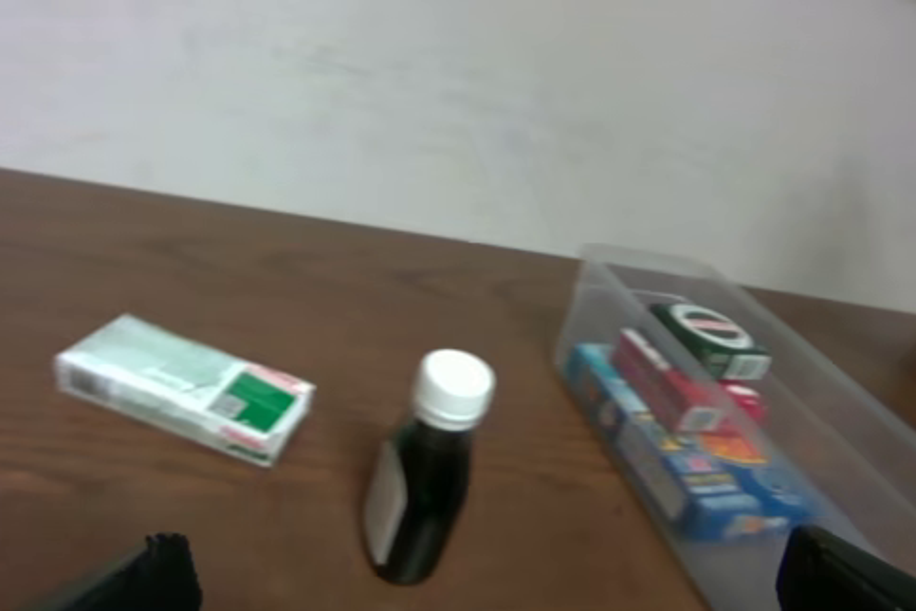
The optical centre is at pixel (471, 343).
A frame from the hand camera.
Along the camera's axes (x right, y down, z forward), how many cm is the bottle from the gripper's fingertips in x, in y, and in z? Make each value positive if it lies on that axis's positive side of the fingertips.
(-2.1, 2.5, 16.5)
